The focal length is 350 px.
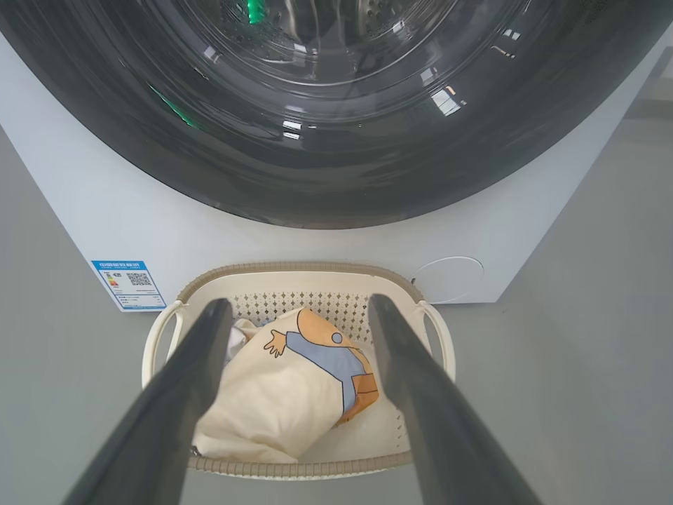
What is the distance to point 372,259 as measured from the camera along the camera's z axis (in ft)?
1.445

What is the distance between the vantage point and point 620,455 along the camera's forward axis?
42.3cm

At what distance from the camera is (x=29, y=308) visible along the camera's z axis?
47.7 cm

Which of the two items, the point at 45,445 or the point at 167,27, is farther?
the point at 45,445

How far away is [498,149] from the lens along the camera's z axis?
0.947 feet

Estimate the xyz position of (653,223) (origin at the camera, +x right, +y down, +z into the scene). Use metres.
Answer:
(0.657, -0.061, 0.749)

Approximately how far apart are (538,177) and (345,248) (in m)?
0.216

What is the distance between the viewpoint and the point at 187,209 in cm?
34.8

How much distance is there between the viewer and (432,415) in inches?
2.64

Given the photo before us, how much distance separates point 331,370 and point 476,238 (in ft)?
0.761

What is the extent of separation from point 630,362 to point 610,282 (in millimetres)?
158

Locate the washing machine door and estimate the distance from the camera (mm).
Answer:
(310, 175), 298 mm

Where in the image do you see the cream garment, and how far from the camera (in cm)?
(274, 400), 33.6 cm

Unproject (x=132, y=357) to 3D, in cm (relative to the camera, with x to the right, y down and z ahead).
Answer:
(-27.5, 14.2, 44.5)

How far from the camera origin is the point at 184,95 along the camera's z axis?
25.2 centimetres

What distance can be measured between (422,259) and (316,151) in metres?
0.225

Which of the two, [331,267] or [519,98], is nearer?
[519,98]

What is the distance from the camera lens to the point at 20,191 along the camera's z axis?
659mm

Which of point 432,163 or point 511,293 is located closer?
point 432,163
